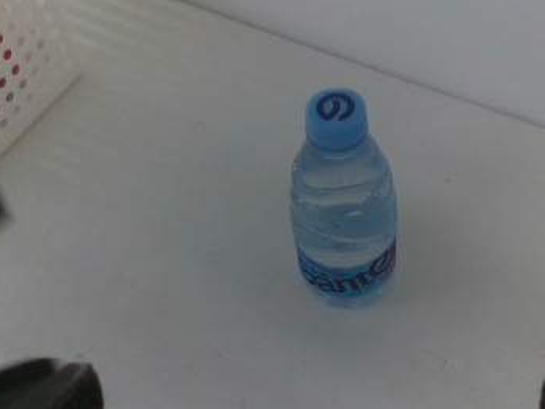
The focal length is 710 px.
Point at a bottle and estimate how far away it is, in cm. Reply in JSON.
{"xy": [341, 178], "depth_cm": 36.6}
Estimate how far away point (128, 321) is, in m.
0.48
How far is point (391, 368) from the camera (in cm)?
44.7
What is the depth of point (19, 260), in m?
0.52
